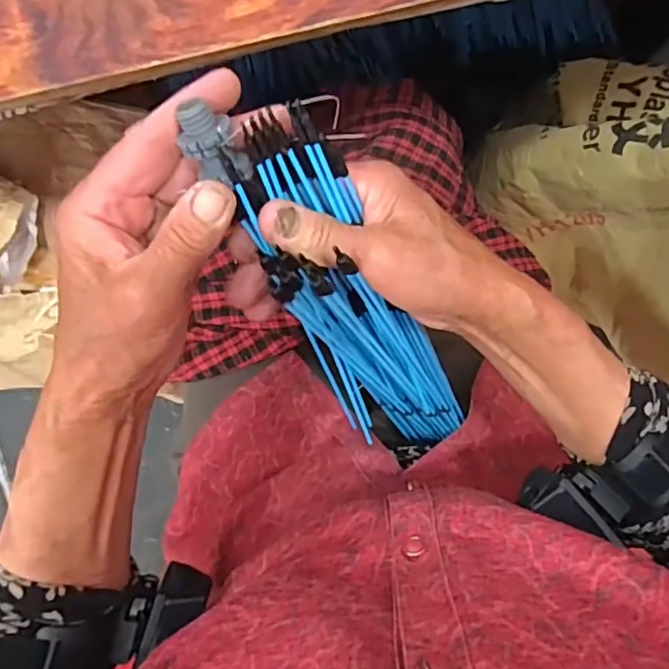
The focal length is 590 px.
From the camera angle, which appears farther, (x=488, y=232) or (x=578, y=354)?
(x=488, y=232)

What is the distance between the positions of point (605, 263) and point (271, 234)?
653 mm

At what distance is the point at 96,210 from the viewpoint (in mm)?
260

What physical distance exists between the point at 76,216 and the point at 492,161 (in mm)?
681

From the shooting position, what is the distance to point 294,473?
466 mm

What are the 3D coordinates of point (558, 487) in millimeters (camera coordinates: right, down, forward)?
(124, 83, 311)

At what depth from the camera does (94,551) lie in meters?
0.328

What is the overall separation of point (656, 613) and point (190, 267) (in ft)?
0.818

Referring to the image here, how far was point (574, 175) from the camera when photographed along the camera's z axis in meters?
0.673

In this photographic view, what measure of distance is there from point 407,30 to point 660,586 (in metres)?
0.813

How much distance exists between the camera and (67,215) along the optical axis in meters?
0.263

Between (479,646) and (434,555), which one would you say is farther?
(434,555)

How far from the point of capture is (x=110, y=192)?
0.854 ft

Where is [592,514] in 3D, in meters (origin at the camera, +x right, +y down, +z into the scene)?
(0.145, 0.100, 0.313)

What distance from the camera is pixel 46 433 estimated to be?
0.287m

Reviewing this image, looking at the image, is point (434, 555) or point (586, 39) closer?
point (434, 555)

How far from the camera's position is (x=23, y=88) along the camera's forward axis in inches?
12.70

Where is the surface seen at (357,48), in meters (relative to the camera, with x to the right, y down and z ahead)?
(0.035, -0.374, 0.755)

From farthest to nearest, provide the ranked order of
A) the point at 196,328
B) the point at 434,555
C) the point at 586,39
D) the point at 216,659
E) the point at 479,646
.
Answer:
the point at 586,39, the point at 196,328, the point at 434,555, the point at 216,659, the point at 479,646

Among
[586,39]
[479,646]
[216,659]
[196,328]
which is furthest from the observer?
[586,39]

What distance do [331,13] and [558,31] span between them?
65.7 cm

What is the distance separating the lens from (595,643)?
22.7 centimetres

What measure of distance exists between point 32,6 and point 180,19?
7.5 cm
